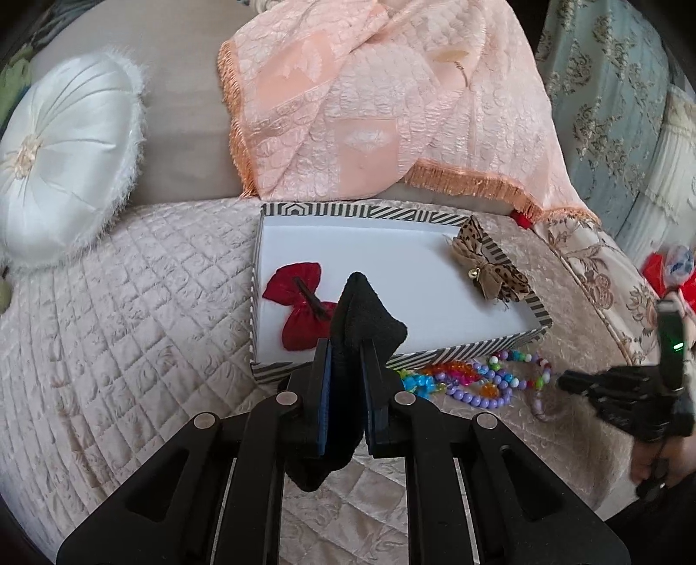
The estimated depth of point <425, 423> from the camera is 64 mm.
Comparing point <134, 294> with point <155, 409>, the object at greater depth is point <134, 294>.
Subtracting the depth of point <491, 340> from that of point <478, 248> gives 105 mm.
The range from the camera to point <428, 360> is 211 mm.
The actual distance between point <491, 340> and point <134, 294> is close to 373 mm.
